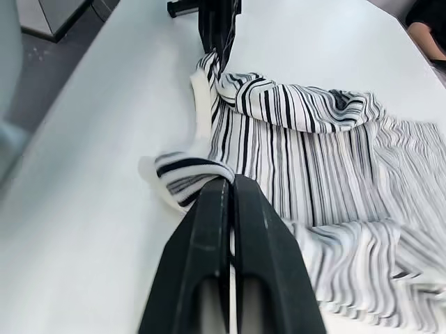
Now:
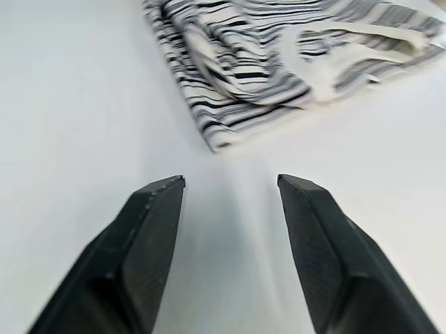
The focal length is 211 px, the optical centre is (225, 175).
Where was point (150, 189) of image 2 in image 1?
on the gripper
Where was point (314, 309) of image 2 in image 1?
on the gripper
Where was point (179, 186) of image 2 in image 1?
on the gripper
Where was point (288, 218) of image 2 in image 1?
on the gripper
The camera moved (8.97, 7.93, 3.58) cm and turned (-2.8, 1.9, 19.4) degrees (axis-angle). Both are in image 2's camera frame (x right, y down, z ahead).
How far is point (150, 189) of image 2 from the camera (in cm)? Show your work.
In image 1: it moves with the camera, so can't triangulate
Depth ≈ 7.6 cm
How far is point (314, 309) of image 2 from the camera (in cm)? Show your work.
In image 1: it moves with the camera, so can't triangulate
Depth ≈ 6.6 cm
